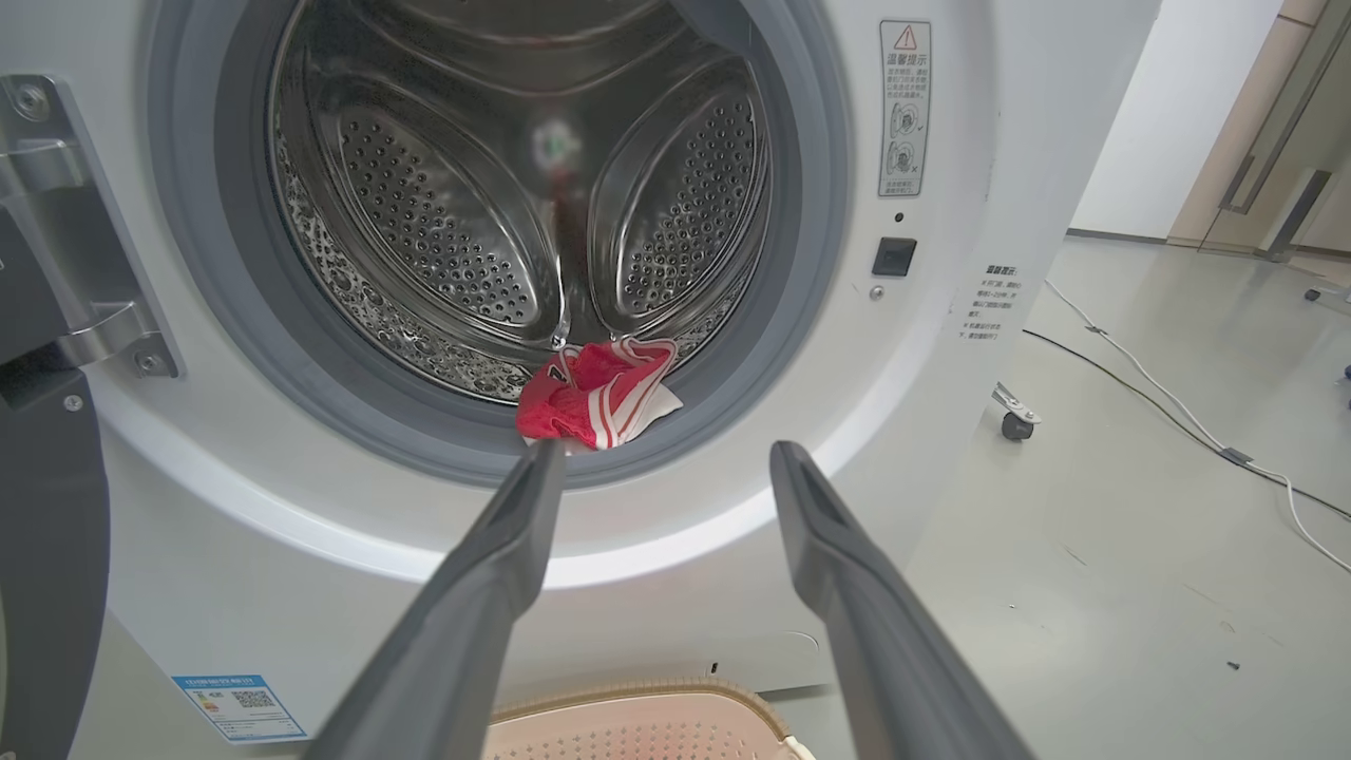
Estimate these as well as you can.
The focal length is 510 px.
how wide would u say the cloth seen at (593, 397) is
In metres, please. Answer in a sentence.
The span of the cloth seen at (593, 397) from edge to edge is 0.104 metres.
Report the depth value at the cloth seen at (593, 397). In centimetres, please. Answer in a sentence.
Measured from the camera, the cloth seen at (593, 397) is 37.0 centimetres away.
